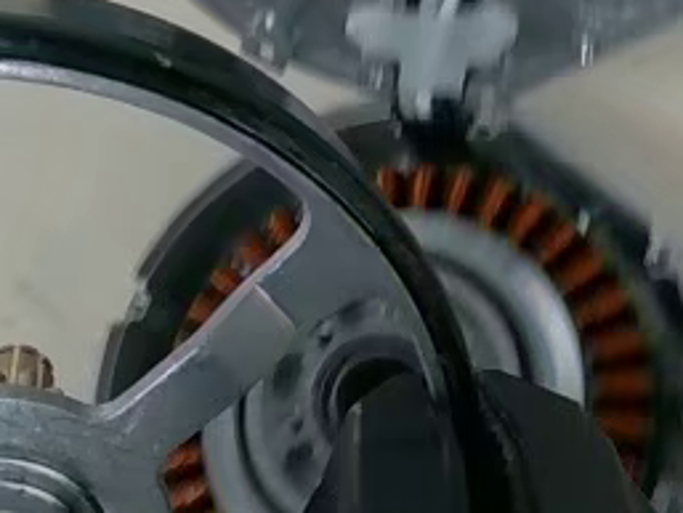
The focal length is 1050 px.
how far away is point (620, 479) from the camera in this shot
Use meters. Approximately 0.075 meters
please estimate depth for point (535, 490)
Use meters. Approximately 0.073 meters
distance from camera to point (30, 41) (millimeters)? Approximately 76 millimeters
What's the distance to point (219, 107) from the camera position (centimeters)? Approximately 8.0 centimeters
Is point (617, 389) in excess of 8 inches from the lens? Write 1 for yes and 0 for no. 0
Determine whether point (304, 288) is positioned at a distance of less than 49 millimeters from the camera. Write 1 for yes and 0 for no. 0
